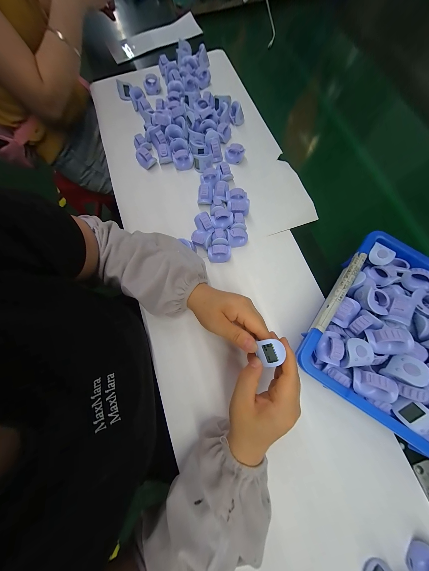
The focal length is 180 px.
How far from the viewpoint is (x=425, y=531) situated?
0.759ft

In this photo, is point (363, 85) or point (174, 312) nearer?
point (174, 312)

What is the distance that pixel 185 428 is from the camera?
27.0cm

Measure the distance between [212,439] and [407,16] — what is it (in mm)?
1902

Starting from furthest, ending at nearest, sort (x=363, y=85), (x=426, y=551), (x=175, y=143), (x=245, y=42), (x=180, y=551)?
(x=363, y=85)
(x=245, y=42)
(x=175, y=143)
(x=426, y=551)
(x=180, y=551)

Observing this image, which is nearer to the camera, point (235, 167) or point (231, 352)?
point (231, 352)

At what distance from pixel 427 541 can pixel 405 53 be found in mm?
1999

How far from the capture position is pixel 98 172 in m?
0.603

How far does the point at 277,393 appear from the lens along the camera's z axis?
0.619 feet

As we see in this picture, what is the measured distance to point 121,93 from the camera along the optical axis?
438 millimetres

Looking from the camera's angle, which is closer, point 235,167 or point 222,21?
point 235,167

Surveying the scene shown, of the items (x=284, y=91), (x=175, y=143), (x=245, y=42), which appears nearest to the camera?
(x=175, y=143)

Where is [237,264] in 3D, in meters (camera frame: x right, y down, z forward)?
(0.047, -0.044, 0.372)

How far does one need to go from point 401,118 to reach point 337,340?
209.7 cm

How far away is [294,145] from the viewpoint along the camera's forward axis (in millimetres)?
1471

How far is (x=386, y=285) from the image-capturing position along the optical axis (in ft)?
0.867

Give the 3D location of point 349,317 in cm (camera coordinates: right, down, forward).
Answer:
(19.2, 4.6, 25.6)

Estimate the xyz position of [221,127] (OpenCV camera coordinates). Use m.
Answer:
(0.014, -0.328, 0.375)

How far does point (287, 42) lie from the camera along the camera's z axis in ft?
2.293

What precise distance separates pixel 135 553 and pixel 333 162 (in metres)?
2.336

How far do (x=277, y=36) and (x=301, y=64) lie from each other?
0.805 ft

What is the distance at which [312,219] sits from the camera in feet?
1.141

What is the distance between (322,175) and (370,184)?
0.472 metres
